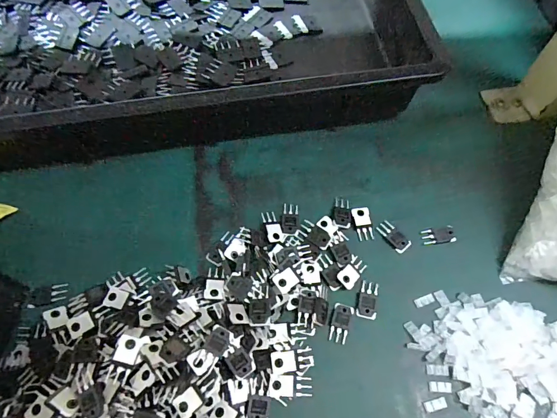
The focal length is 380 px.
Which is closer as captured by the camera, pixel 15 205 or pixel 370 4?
pixel 15 205

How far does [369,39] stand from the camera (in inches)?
17.37

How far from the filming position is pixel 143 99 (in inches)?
15.69

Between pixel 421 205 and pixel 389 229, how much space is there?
1.78 inches

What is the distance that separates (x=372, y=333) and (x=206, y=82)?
30.0cm

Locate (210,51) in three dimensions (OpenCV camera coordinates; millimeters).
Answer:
(-76, -177, 426)

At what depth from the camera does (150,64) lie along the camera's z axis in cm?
42.2

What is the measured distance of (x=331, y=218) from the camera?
0.341 meters

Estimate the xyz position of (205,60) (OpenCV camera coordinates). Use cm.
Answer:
(-8.1, -16.5, 41.8)

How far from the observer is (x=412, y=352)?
0.291m

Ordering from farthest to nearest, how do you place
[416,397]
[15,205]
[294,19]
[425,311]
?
[294,19], [15,205], [425,311], [416,397]

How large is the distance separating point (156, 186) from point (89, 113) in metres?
0.109

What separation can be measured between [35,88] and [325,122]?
31.1cm

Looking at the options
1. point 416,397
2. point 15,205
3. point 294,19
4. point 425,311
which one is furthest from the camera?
point 294,19

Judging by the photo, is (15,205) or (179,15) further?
(179,15)

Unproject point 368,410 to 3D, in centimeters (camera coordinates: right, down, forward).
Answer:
(6.7, 15.0, 27.7)

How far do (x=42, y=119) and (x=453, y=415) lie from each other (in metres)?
0.455

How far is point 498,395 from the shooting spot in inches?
10.82

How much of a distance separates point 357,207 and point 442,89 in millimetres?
185

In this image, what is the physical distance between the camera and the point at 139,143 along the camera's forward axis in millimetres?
388

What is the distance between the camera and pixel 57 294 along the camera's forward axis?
31.7 cm

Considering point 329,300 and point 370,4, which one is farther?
point 370,4

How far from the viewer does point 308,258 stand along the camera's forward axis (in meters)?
0.320
